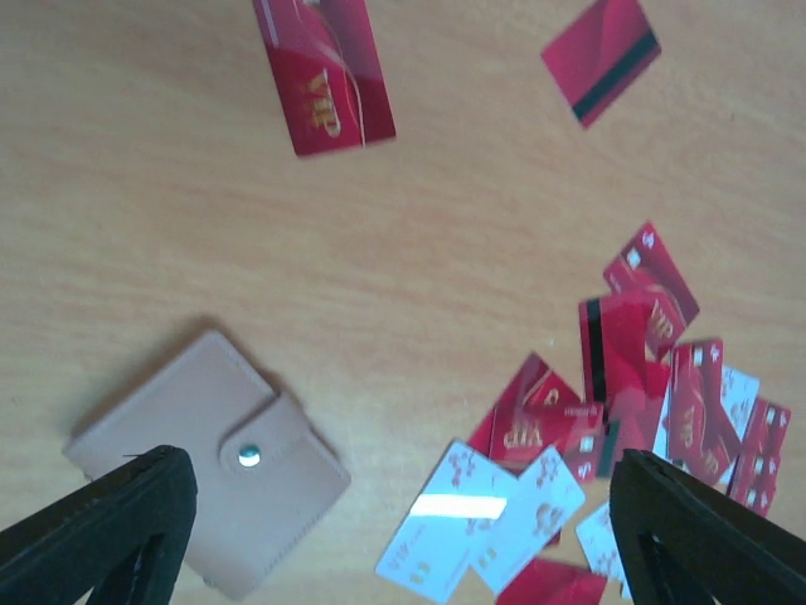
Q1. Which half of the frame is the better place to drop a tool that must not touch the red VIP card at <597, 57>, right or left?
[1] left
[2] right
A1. 1

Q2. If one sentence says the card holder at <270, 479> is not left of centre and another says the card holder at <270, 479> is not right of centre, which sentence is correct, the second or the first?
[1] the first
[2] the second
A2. 2

